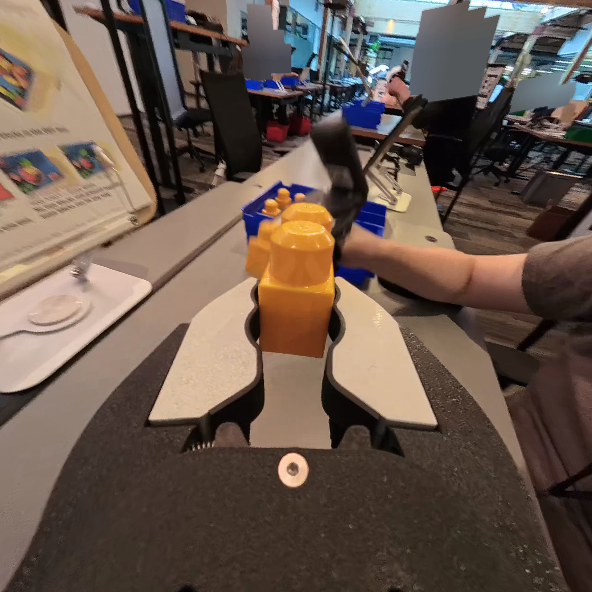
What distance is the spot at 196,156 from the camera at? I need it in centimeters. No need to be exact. 290
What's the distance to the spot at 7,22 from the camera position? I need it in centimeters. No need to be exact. 24
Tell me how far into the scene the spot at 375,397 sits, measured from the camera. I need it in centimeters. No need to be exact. 7
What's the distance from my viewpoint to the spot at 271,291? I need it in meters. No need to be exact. 0.10
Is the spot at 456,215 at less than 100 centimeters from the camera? no
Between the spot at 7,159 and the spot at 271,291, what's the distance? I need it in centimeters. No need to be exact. 34
